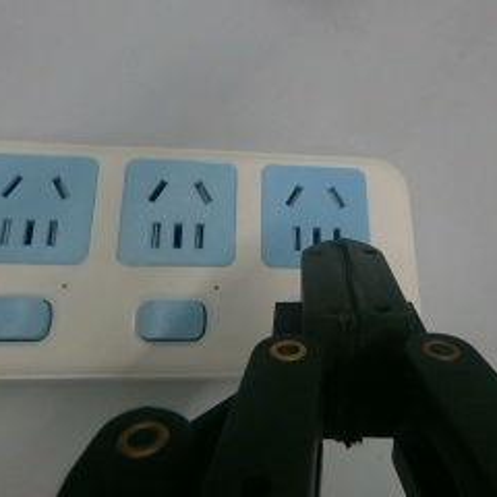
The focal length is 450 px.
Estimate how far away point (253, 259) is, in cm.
13.5
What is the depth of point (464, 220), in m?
0.184
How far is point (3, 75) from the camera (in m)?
0.175
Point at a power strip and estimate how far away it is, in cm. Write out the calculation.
Pixel: (65, 261)
Endpoints: (137, 148), (137, 375)
Apparent span = 375 − 148 = 227 px
Real span ≈ 6.9 cm
Distance = focal length × real span / apparent span = 450 × 6.9 / 227 = 13.7 cm
